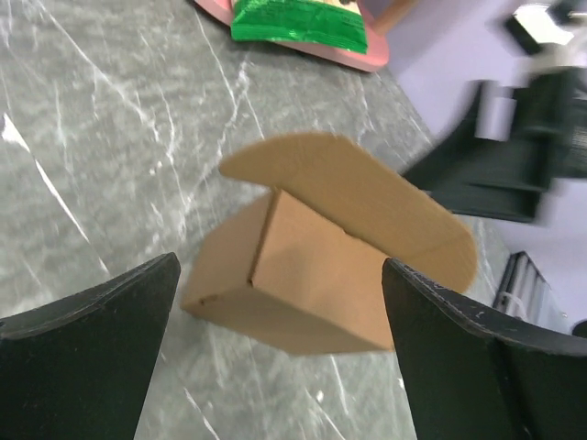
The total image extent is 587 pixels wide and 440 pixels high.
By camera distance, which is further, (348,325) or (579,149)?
(579,149)

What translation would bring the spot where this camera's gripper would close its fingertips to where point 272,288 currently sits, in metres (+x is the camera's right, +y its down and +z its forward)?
(-0.004, 0.016, 0.034)

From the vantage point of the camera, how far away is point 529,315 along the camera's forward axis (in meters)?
0.59

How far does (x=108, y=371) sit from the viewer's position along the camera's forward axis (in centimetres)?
9.6

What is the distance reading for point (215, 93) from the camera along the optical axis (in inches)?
14.23

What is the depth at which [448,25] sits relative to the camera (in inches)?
23.76

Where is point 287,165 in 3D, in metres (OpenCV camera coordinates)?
(-0.002, -0.029, 0.185)

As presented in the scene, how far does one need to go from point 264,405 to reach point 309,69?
41.3 centimetres

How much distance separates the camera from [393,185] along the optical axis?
7.49 inches

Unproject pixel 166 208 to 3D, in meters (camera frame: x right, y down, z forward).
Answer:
(-0.098, -0.011, 0.278)

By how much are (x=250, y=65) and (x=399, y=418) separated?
403mm

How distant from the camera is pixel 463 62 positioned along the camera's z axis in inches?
24.15

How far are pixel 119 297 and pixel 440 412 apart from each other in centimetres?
9.1

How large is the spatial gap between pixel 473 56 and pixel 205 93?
0.49 meters

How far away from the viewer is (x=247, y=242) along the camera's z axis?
0.673 ft

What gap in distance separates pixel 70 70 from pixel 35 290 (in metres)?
0.17

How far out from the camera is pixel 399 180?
18.7 centimetres

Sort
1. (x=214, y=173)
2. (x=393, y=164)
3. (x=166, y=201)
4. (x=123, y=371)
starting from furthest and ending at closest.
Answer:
(x=393, y=164) > (x=214, y=173) > (x=166, y=201) > (x=123, y=371)

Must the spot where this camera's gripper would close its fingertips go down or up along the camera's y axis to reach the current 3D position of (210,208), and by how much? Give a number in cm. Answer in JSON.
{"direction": "up", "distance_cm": 2.9}

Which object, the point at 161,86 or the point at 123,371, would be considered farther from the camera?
the point at 161,86

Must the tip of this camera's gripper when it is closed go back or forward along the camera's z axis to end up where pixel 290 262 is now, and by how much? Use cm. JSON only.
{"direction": "forward", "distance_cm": 4.5}

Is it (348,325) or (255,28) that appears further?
(255,28)

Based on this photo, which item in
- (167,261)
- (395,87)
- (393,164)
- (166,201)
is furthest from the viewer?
(395,87)

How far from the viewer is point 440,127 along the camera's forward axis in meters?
0.68

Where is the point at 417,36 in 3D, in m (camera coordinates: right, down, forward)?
(0.225, -0.334, 0.638)

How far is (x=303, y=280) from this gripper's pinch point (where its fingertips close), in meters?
0.05

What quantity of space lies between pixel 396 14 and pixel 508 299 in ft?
1.63
